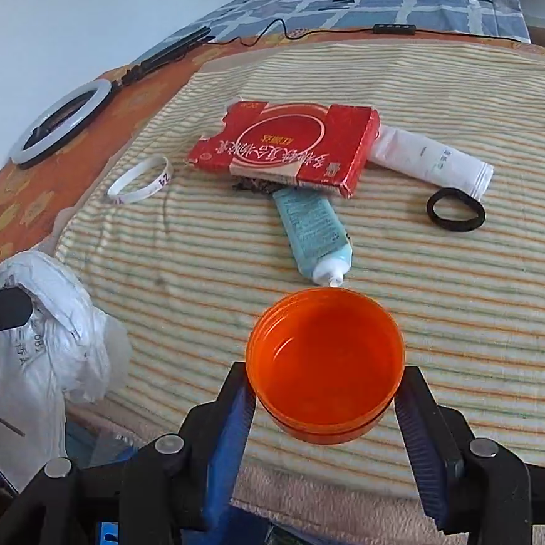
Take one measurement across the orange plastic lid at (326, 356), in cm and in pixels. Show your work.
Real size ≈ 4.8 cm
Edges: (291, 435), (355, 291)
Size in the image = √((355 − 291)² + (435 − 291)²) = 158 px
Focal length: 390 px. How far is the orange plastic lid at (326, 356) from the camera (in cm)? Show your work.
Distance from the camera = focal length × real size / size in the image = 390 × 4.8 / 158 = 11.8 cm
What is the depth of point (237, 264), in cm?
26.1
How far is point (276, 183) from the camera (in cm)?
30.1
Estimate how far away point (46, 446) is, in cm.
12.7
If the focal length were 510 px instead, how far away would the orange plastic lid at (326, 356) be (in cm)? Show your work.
Distance from the camera = focal length × real size / size in the image = 510 × 4.8 / 158 = 15.5 cm
